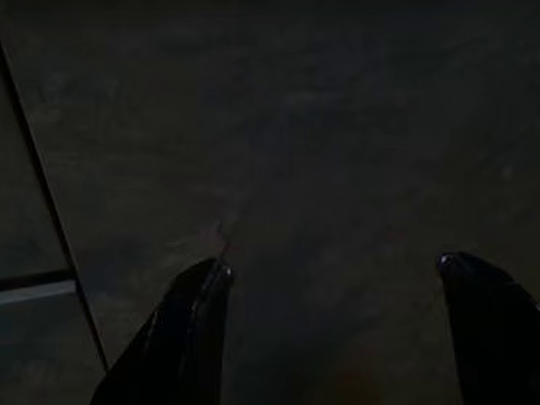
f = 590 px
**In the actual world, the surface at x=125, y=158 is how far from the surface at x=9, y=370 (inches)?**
6.3 in

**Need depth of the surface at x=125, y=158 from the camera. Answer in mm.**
227 mm

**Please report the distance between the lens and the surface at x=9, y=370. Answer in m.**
0.318 m

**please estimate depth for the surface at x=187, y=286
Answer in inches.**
3.6 in

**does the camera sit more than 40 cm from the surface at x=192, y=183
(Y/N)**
N

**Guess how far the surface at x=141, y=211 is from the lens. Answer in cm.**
24.9 cm

